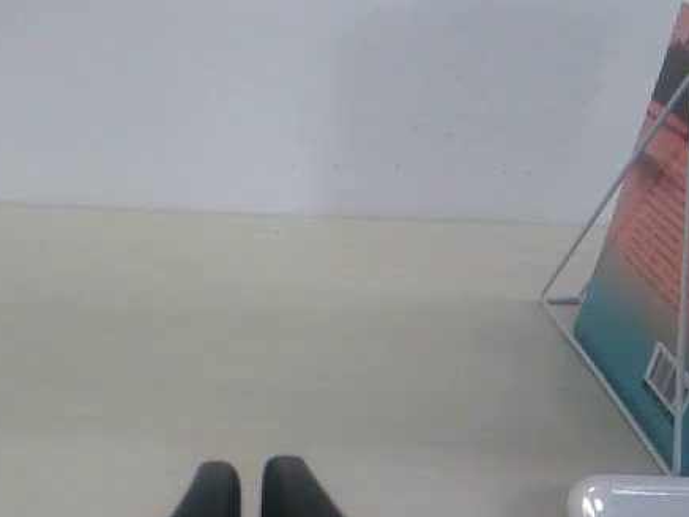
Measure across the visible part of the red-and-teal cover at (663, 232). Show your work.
True span ≈ 22.7 cm
Edges: (663, 57), (663, 465)
Span in pixels = 465 - 57 = 408 px
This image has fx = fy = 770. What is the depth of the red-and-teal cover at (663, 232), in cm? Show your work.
Depth = focal length · true span / span in pixels = 770 · 22.7 / 408 = 42.8 cm
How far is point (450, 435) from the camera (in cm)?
44.2
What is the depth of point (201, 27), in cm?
60.2
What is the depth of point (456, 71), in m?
0.626
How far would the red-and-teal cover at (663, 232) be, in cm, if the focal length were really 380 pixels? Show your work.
Depth = focal length · true span / span in pixels = 380 · 22.7 / 408 = 21.1 cm
